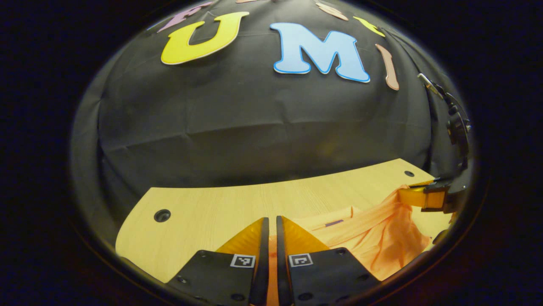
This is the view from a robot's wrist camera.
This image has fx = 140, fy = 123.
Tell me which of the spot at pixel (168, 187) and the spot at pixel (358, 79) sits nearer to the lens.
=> The spot at pixel (358, 79)
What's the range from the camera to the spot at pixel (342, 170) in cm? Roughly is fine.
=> About 46 cm
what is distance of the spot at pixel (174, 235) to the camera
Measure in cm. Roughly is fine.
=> About 19 cm
